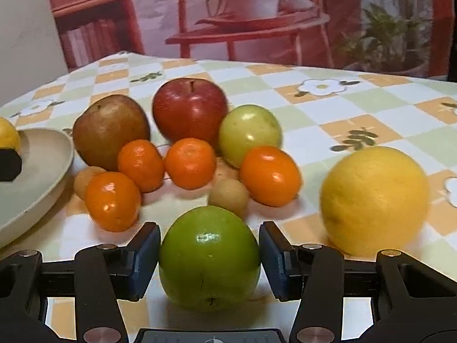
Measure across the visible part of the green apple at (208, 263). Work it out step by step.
Real size: about 4.4 cm
Opposite edges: (205, 206), (212, 311)
Apparent size = sqrt((212 - 205)^2 + (311 - 206)^2) = 105 px
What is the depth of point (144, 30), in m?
0.941
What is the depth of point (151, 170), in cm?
26.4
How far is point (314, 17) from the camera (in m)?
1.000
